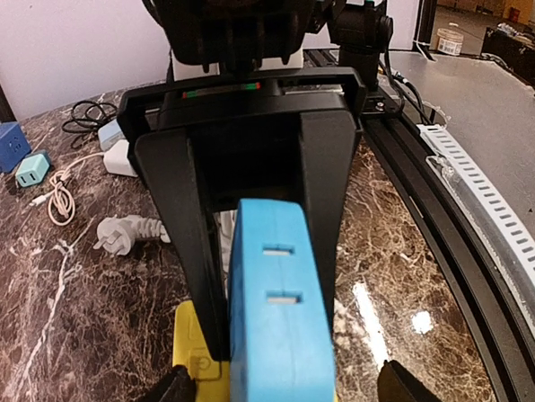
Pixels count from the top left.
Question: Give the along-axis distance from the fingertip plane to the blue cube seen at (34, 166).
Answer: 25.0 cm

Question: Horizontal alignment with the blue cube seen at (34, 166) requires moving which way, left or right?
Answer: left

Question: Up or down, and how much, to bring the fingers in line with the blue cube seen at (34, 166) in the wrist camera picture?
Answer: 2.0 cm up

